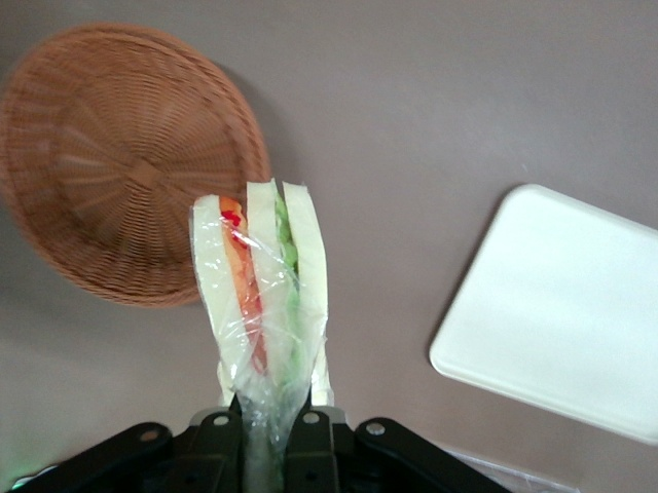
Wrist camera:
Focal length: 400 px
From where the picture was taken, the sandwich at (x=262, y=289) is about 14 cm away.
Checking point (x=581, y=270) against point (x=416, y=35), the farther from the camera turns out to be point (x=581, y=270).
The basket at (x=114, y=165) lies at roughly 45 cm from the camera.
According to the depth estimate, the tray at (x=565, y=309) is 51 cm from the camera.
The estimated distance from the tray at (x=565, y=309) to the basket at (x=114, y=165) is 57 cm.
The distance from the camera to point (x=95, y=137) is 44 cm.
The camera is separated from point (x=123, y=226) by 47 cm.
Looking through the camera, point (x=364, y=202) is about 47 cm away.
